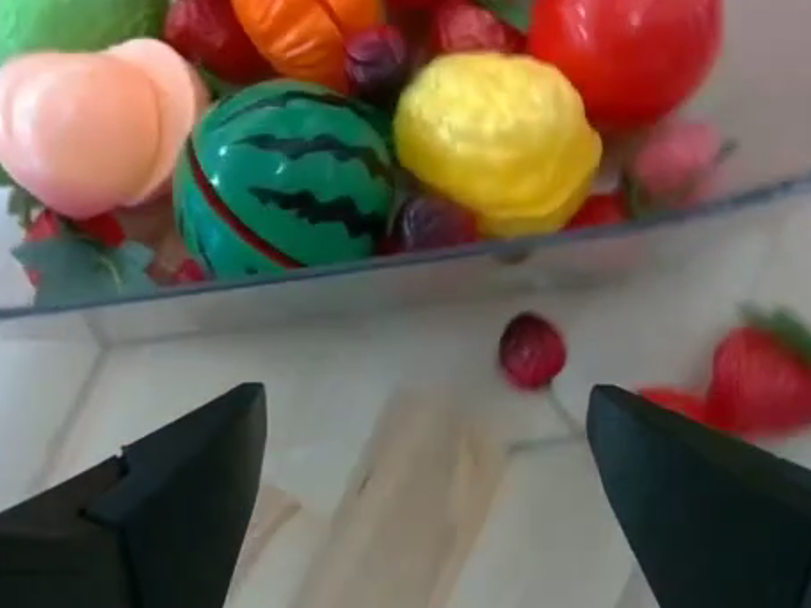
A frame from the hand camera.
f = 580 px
Input: Horizontally in the image, is the red toy tomato at pixel (626, 34) on the left or the right of the strawberry at pixel (776, 393)? Format: JSON
Output: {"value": "left"}
Input: quick one: does the strawberry at pixel (776, 393) move right or left to get to the red berry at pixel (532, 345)? Format: JSON
Output: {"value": "left"}
Input: Is the red berry narrow enough to fit between fingers with a 4.1cm opening? Format: JSON
Output: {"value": true}
Input: Judging by the image, which way, down or up, should the red berry go to reach the red toy tomato at pixel (626, 34)? Format: JSON
Output: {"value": "up"}
Input: To reach the strawberry at pixel (776, 393), which vertical direction in the picture must the red toy tomato at pixel (626, 34) travel? Format: JSON
Output: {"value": "down"}
